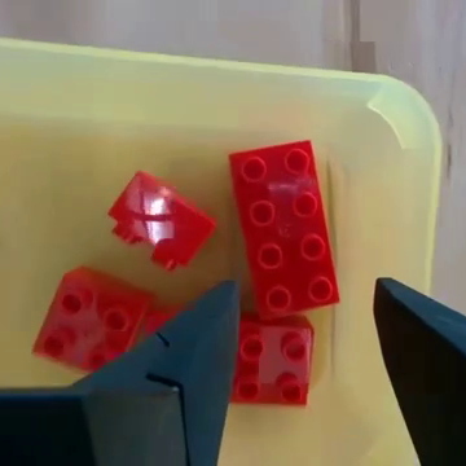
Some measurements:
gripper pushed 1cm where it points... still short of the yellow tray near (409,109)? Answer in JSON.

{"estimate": true}

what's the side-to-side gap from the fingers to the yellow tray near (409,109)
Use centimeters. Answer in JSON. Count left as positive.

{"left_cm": -2.6}

